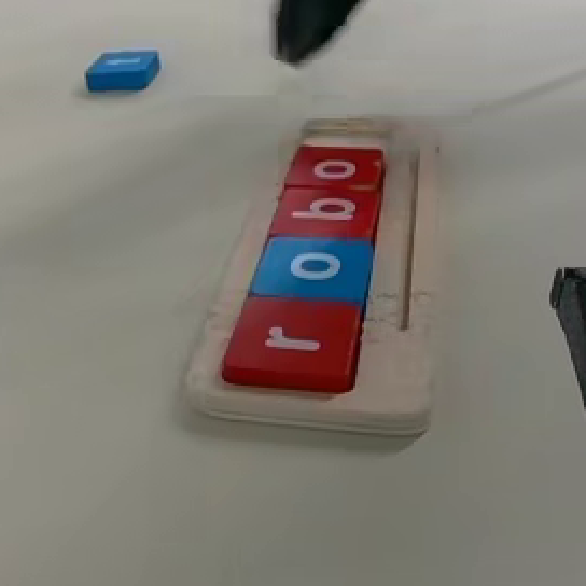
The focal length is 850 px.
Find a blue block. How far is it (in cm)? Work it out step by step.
Location: (311, 270)
Edge pixels: (259, 264), (369, 273)
Apparent size = sqrt((369 - 259)^2 + (273 - 264)^2) = 110 px
Physical size: about 3.4 cm
Depth = focal length * physical size / apparent size = 850 * 3.4 / 110 = 26.3 cm
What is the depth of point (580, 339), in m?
0.10
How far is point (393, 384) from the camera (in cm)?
22.0
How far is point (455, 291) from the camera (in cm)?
25.9
